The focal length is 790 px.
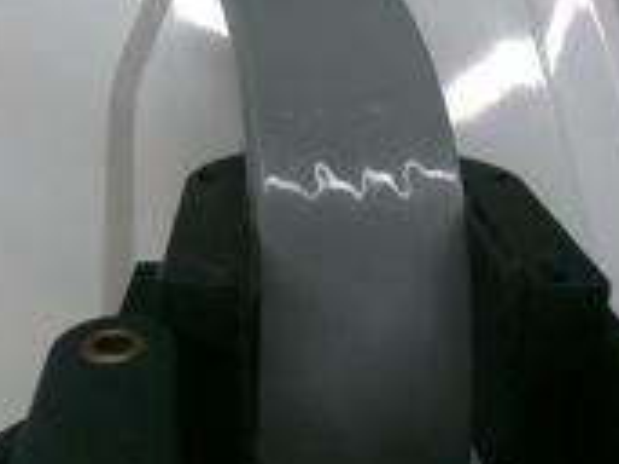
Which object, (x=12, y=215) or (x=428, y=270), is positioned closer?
(x=428, y=270)

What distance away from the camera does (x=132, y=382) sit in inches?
2.56

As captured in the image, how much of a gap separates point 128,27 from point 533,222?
4.44 inches

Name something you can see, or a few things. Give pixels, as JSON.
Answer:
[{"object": "grey handle", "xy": [345, 222]}]

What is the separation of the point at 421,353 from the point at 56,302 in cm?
7.9

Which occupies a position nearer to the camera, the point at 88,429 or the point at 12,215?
the point at 88,429

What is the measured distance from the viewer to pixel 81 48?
16.5 cm

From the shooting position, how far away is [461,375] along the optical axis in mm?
84

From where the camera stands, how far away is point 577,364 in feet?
0.251

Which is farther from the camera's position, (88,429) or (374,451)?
(374,451)

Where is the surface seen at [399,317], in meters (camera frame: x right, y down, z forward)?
(0.009, 0.009, 0.084)

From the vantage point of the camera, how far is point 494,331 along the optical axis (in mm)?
80

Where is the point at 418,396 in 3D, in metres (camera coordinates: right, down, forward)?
(0.011, 0.017, 0.083)

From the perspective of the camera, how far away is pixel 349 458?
0.269 feet

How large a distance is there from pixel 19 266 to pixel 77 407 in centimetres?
8.8

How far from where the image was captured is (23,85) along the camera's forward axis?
0.529 ft

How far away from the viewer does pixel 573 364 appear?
3.01 inches
